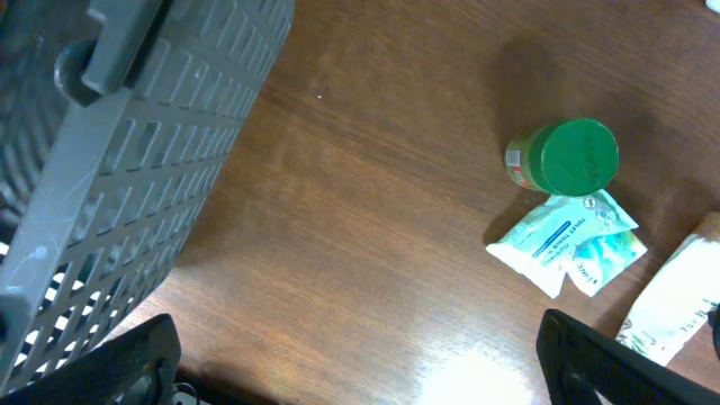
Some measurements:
[request] The grey slotted basket at column 141, row 147 is how far from the camera? Reply in plain English.
[reply] From where the picture was taken, the grey slotted basket at column 141, row 147 is about 18.1 centimeters away.
[request] Please state the horizontal and vertical adjustment that aligns the gripper's axis with the grey slotted basket at column 141, row 147. Reply in plain English.
[reply] You point straight at the grey slotted basket at column 141, row 147 after moving 11.0 centimeters left and 1.7 centimeters up.
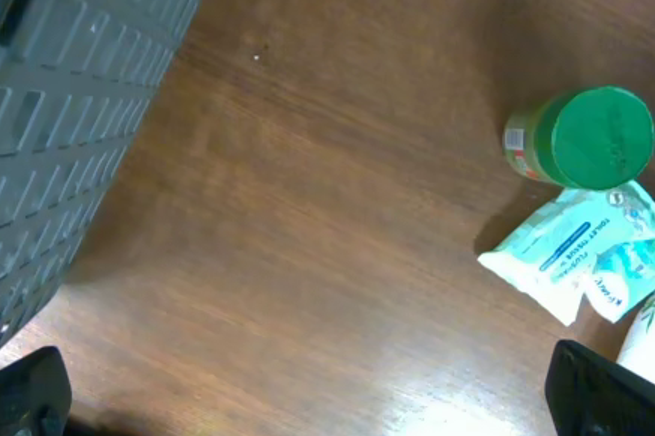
[request] The jar at column 577, row 140 is how far from the camera? Reply in plain English.
[reply] From where the picture was taken, the jar at column 577, row 140 is about 30.5 centimeters away.
[request] Please state the horizontal and vertical adjustment that aligns the gripper's axis with the grey slotted basket at column 8, row 147. Reply in plain English.
[reply] You point straight at the grey slotted basket at column 8, row 147 after moving 11.4 centimeters left and 1.0 centimeters up.
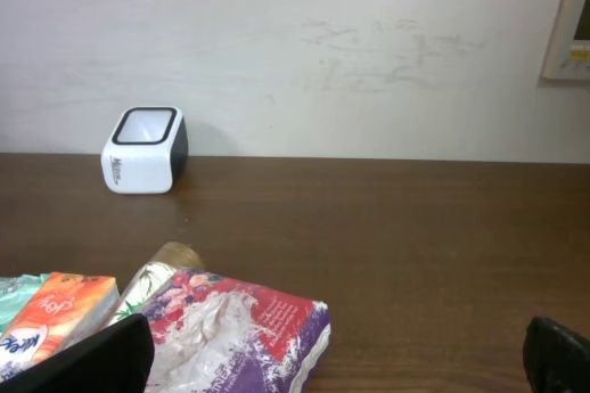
[request] The orange packet at column 55, row 321 is how far from the camera? Reply in plain English.
[reply] From where the picture was taken, the orange packet at column 55, row 321 is about 23.7 centimeters away.
